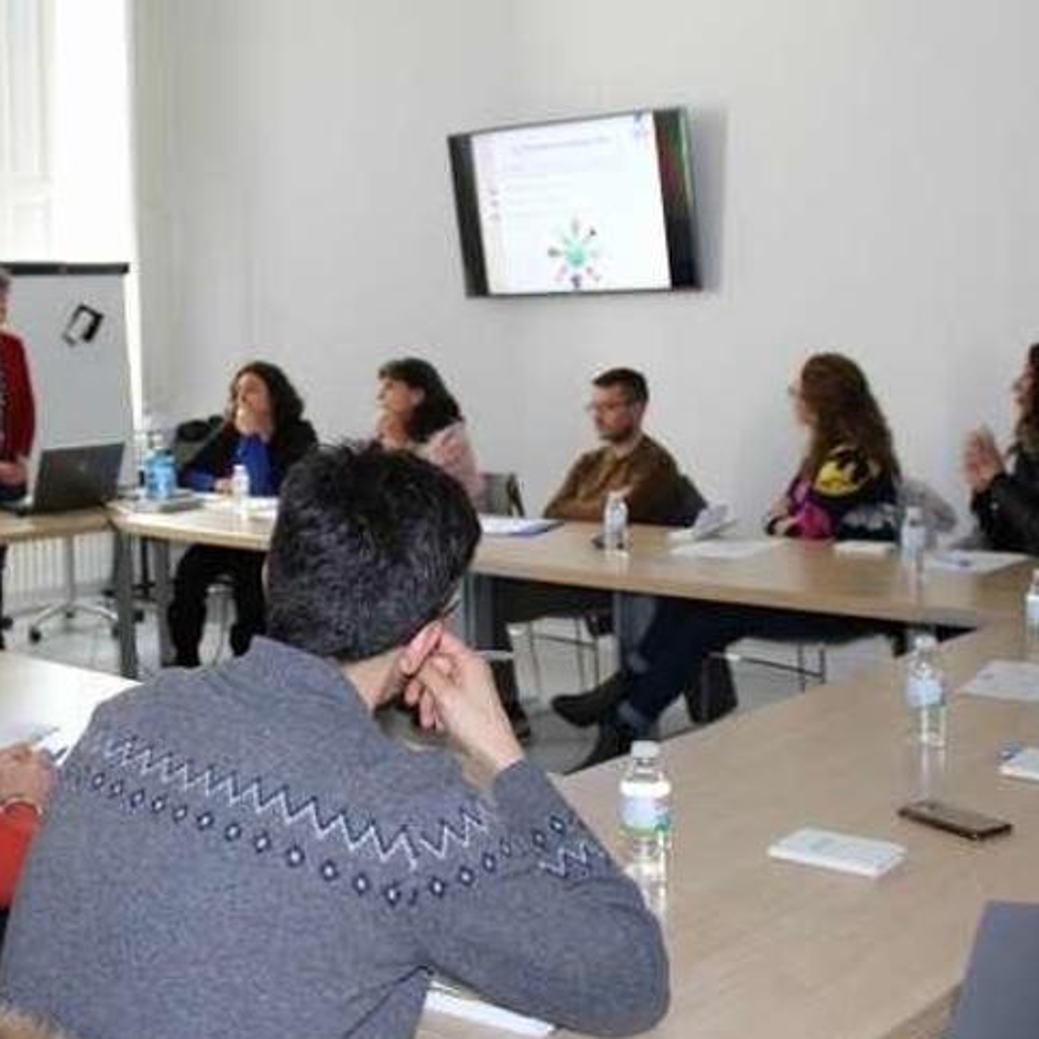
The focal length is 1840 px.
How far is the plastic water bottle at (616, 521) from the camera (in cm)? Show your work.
Opposite edges: (615, 491), (615, 551)
True span ≈ 18.5 cm
Span in pixels = 551 - 491 = 60 px
Distance = focal length * true span / span in pixels = 1840 * 18.5 / 60 = 567.3 cm
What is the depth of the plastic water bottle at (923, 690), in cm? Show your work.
Opposite edges: (925, 632), (925, 747)
True span ≈ 19.7 cm
Span in pixels = 747 - 632 = 115 px
Distance = focal length * true span / span in pixels = 1840 * 19.7 / 115 = 315.2 cm
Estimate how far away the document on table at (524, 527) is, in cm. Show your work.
Opposite edges: (480, 520), (558, 524)
True span ≈ 25.5 cm
Span in pixels = sqrt((558 - 480)^2 + (524 - 520)^2) = 78 px
Distance = focal length * true span / span in pixels = 1840 * 25.5 / 78 = 601.5 cm
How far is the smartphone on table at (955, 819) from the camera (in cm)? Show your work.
Opposite edges: (904, 803), (1008, 835)
True span ≈ 15.3 cm
Span in pixels = sqrt((1008 - 904)^2 + (835 - 803)^2) = 109 px
Distance = focal length * true span / span in pixels = 1840 * 15.3 / 109 = 258.3 cm
